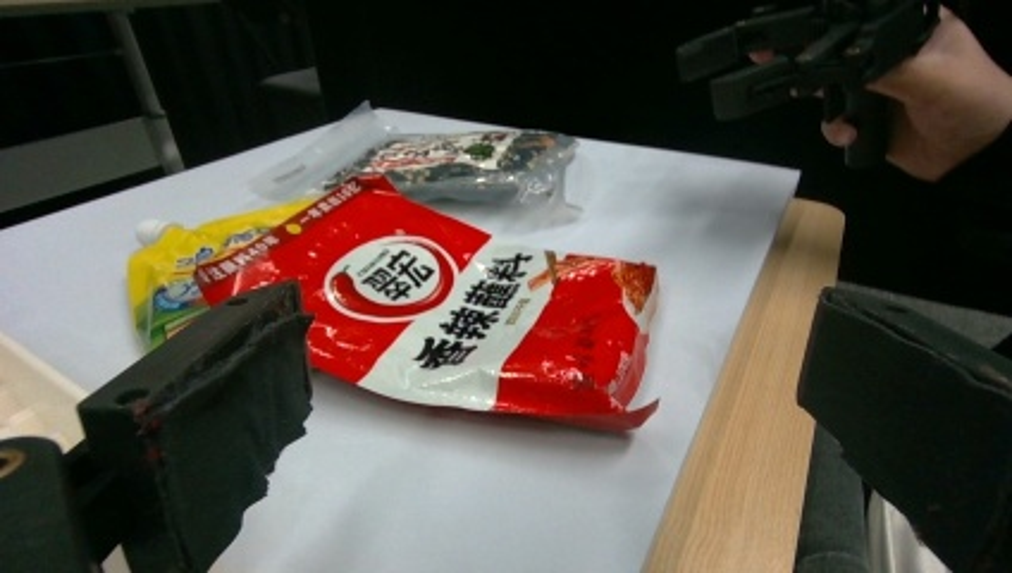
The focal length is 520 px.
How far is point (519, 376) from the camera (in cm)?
21.2
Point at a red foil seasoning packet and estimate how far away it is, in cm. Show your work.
Position in the image: (473, 323)
Endpoints: (254, 242), (641, 371)
Span in pixels = √((641 − 254)² + (371 − 242)²) = 408 px
Actual span ≈ 20.9 cm
Distance from the camera = focal length × actual span ÷ span in pixels = 520 × 20.9 ÷ 408 = 26.6 cm
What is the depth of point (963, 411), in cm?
6.3
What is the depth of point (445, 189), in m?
0.380
